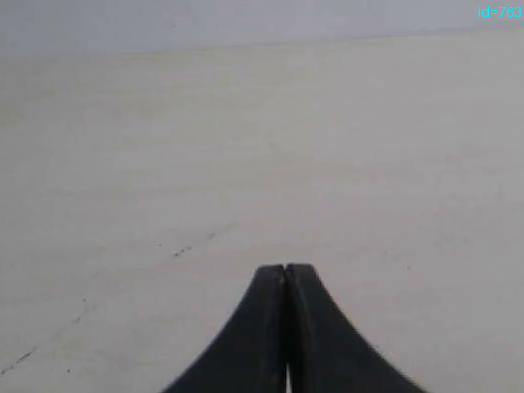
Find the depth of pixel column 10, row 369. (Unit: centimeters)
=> Close to 29.6 centimeters.
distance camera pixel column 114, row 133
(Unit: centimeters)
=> 48.7 centimeters from the camera.
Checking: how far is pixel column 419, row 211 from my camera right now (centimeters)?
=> Roughly 38.7 centimeters.
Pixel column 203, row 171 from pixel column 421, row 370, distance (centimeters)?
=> Estimated: 24.1 centimeters.
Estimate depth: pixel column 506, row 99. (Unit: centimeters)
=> 52.1 centimeters from the camera.
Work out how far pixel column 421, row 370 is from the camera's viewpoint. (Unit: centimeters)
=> That's 28.5 centimeters.
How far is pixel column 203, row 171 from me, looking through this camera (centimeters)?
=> Close to 43.7 centimeters.
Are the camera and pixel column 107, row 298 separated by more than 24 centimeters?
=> yes
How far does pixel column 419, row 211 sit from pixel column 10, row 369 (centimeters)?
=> Looks like 29.7 centimeters.
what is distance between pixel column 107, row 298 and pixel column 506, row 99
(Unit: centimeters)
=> It's about 44.5 centimeters.
